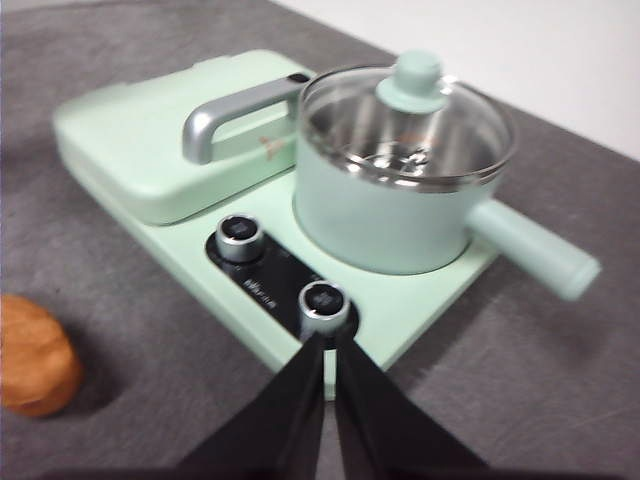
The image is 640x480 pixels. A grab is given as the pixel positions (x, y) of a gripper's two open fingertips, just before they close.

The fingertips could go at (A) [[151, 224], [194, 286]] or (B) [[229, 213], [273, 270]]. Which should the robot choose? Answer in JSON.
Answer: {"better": "B", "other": "misses"}

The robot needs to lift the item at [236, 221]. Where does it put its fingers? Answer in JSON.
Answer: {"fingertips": [[237, 211], [260, 279]]}

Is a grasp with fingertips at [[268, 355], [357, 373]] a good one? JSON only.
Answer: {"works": false, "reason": "misses"}

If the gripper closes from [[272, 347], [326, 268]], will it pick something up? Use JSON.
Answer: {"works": false, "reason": "blocked"}

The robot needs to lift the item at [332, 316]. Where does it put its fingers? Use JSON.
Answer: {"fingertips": [[282, 304], [362, 319]]}

